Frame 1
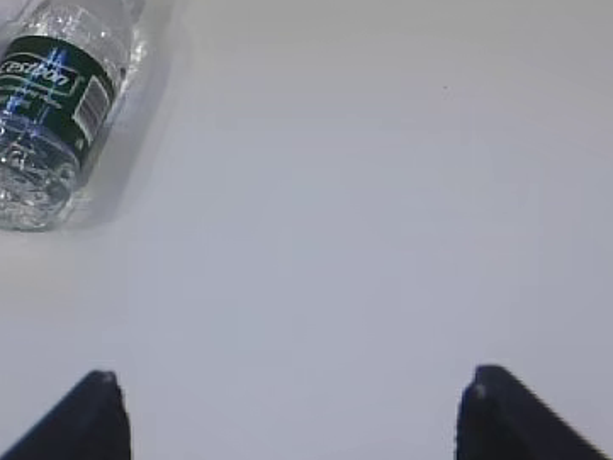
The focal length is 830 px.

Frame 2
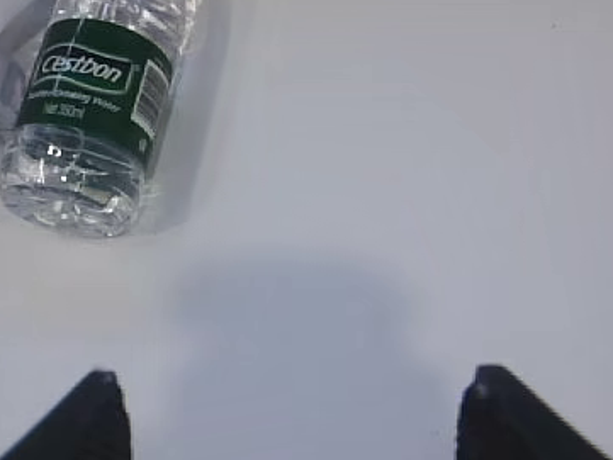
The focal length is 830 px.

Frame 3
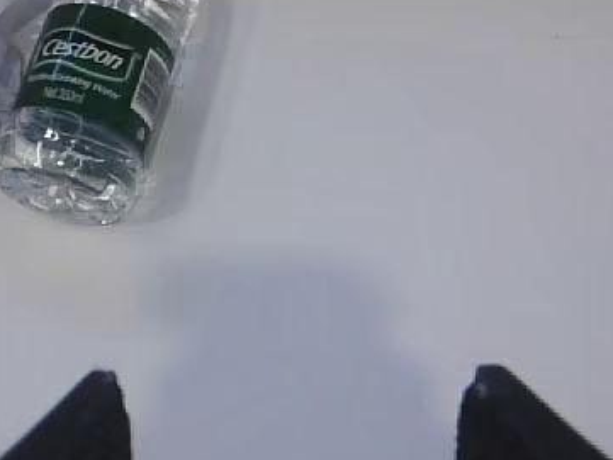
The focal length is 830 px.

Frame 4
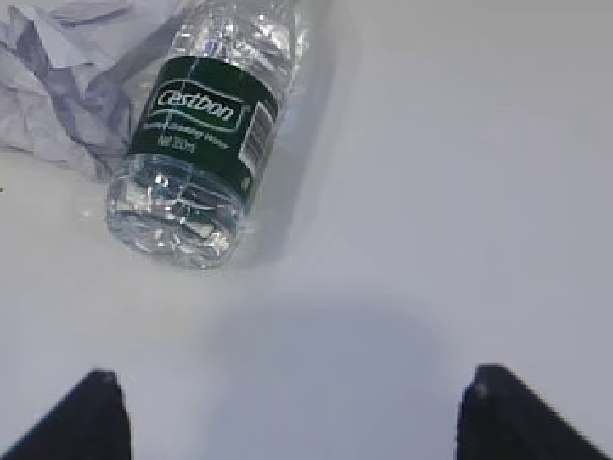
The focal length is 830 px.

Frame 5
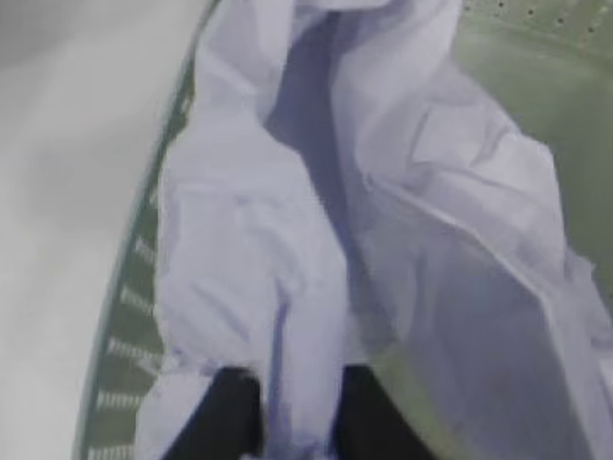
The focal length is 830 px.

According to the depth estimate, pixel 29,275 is 0.268 m from the camera.
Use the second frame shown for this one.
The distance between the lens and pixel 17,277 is 0.383 m.
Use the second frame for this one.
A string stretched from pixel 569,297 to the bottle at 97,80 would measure 0.215 m.
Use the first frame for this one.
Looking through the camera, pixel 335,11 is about 0.506 m away.
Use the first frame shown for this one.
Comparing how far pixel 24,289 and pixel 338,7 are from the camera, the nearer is pixel 24,289.
